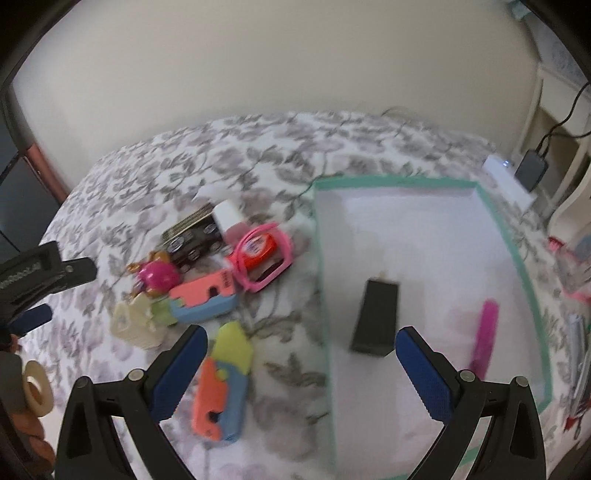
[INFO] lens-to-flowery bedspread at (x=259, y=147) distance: 34.7 centimetres
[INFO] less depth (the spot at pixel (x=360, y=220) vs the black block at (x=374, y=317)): The black block at (x=374, y=317)
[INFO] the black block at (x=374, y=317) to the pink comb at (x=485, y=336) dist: 12.4 centimetres
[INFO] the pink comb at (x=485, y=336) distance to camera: 14.9 centimetres
